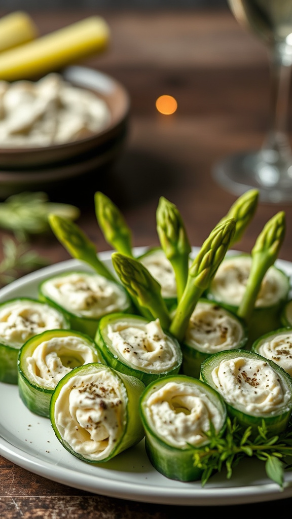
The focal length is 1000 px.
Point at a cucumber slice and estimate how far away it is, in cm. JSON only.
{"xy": [180, 423], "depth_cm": 36.2}
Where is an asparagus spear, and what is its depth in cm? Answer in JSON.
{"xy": [202, 274], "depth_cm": 41.0}
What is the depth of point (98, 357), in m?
0.405
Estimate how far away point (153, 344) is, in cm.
40.5
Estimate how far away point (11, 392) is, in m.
0.414
